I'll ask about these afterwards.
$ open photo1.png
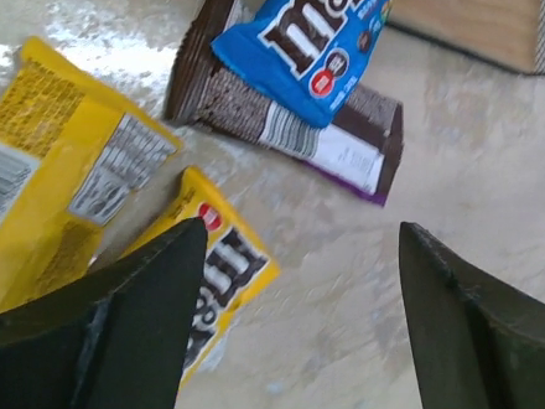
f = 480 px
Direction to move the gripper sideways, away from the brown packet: left.
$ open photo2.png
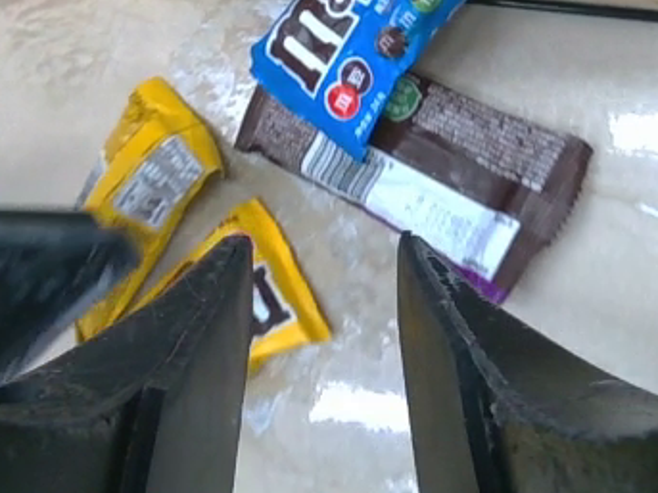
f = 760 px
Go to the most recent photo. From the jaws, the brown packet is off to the right as seen in the photo.
